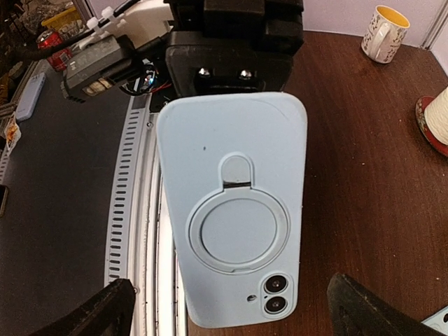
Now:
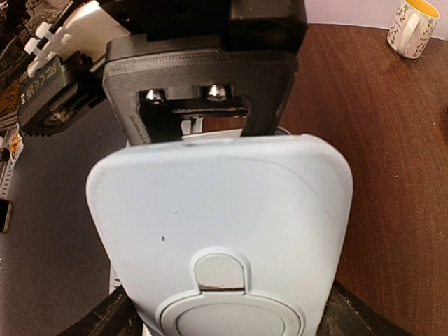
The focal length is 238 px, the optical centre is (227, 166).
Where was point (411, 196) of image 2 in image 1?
[376, 181]
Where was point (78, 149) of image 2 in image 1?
[75, 137]
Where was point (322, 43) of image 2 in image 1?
[300, 47]
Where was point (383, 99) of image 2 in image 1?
[353, 98]
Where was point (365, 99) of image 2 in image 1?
[336, 97]
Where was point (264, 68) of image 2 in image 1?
moved
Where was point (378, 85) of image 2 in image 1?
[349, 85]
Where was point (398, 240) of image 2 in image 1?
[365, 218]
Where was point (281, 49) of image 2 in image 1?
moved
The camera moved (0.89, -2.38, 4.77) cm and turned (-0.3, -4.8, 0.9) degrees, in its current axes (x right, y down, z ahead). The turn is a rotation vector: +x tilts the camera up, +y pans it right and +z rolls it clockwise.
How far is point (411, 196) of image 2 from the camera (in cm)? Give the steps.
Same point in image 1: (376, 181)
Lens distortion: too large to triangulate
Estimated depth ~ 27.0 cm
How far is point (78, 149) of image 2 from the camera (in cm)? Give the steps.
Same point in image 1: (75, 137)
Lens distortion: too large to triangulate
Estimated depth ~ 37.8 cm
